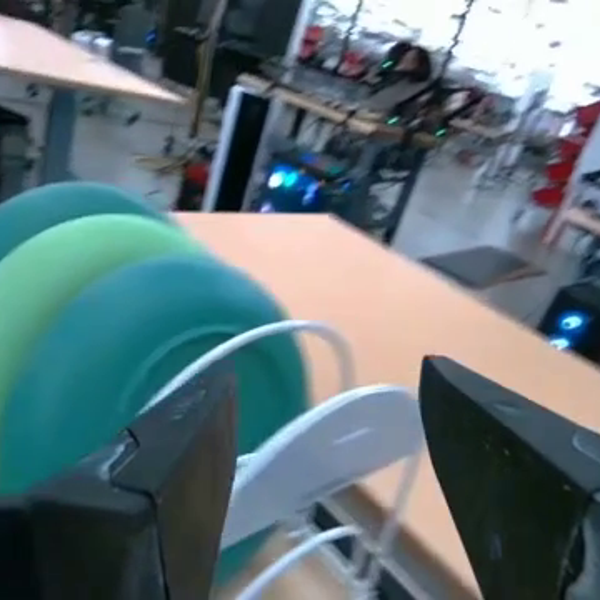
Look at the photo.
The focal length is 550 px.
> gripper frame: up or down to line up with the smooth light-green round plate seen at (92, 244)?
down
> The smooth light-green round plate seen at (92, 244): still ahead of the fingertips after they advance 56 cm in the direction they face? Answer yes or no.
no
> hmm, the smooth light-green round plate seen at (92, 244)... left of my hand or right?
left
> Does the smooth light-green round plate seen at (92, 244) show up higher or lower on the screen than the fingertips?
higher
